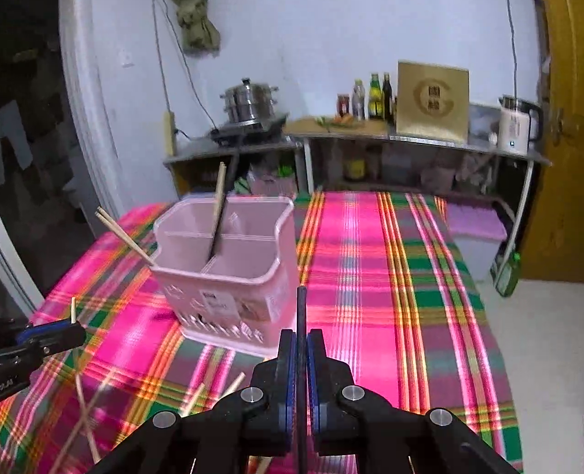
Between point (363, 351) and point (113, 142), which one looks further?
point (113, 142)

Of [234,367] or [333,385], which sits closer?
[333,385]

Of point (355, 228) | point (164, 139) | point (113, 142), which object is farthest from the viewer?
point (164, 139)

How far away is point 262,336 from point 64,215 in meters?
3.38

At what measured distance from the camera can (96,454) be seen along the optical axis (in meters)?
0.18

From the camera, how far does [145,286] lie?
1.369 feet

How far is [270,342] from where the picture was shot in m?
0.28

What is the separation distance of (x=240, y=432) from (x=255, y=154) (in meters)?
1.37

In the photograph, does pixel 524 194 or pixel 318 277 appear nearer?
pixel 318 277

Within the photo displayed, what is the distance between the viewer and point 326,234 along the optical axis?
1.583ft

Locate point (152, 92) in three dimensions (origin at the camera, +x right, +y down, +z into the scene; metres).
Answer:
(-0.688, -0.737, 1.145)

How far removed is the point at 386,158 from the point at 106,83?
1408 mm

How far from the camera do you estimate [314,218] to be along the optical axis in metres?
0.54

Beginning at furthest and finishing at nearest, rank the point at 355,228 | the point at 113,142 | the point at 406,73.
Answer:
1. the point at 113,142
2. the point at 406,73
3. the point at 355,228

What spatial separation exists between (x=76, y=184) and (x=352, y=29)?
201.2 cm

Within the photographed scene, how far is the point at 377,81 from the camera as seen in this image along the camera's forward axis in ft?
4.11

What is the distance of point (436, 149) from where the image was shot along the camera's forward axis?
130.8cm

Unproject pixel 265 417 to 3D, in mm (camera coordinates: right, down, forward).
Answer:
(-7, 47, 63)

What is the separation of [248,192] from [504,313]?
1.40 m

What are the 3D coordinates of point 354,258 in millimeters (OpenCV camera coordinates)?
(94, 32, 416)

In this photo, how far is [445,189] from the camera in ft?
4.30

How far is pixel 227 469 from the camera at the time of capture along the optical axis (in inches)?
1.67

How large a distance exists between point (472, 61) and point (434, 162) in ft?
2.12
